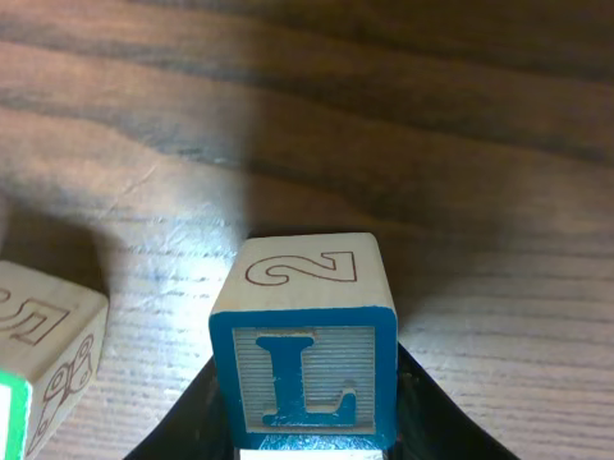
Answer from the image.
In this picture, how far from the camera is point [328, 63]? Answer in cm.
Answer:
Close to 8.1 cm.
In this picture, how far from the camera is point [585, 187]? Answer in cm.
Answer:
Close to 8.6 cm.
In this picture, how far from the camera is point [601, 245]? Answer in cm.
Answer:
Close to 9.0 cm.
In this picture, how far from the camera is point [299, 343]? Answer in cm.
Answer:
Close to 7.0 cm.
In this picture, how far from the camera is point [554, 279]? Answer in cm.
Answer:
Close to 9.4 cm.
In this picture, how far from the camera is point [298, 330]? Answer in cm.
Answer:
Close to 6.9 cm.
